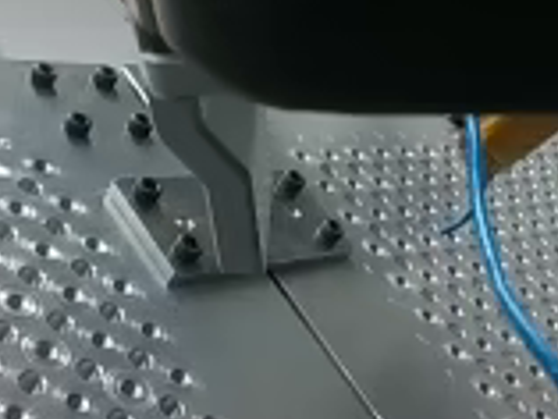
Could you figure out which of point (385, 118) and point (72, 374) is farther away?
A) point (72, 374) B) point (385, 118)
B) point (385, 118)
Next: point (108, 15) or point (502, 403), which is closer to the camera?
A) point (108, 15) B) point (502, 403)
B) point (502, 403)
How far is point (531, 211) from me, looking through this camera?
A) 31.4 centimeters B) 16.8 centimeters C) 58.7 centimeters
C) 58.7 centimeters
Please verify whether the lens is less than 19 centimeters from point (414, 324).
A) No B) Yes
A) No
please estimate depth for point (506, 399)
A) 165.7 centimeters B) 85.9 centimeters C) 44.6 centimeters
C) 44.6 centimeters
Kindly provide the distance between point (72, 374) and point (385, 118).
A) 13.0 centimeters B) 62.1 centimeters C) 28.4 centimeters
C) 28.4 centimeters
